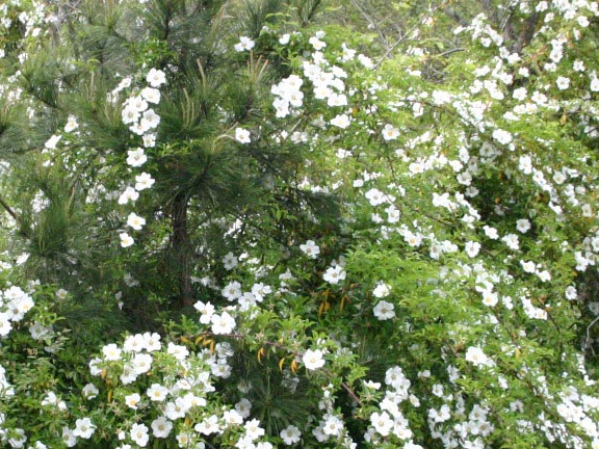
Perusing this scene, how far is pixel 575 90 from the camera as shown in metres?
6.35

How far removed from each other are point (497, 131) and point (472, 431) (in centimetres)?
160

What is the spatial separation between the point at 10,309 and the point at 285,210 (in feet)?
4.05

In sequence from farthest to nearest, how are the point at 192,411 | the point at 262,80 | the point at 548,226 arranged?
the point at 548,226 > the point at 262,80 > the point at 192,411

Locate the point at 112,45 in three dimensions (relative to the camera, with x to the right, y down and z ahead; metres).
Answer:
(-0.70, -0.67, 4.04)

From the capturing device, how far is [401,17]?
9.16 metres

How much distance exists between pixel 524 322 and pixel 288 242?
119cm

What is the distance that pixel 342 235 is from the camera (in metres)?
4.35

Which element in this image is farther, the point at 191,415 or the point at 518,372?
the point at 518,372

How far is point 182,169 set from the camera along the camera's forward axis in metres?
3.79

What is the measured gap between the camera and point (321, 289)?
426 cm

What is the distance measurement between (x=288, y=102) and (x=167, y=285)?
840 millimetres

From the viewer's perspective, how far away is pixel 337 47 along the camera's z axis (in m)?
4.45

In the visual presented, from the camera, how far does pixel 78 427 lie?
3.40 metres

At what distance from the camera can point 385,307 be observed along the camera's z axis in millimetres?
4121

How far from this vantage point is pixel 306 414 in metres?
3.82

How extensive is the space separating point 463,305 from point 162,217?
3.80 ft

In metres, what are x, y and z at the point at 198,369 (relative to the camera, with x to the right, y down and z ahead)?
(-0.33, 0.48, 3.52)

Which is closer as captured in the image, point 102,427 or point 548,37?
point 102,427

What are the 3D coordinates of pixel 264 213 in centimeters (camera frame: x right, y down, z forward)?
(-14, -4, 424)

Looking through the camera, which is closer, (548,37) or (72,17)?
(72,17)

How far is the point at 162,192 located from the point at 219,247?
393mm

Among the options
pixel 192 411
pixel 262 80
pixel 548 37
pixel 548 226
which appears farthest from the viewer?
pixel 548 37
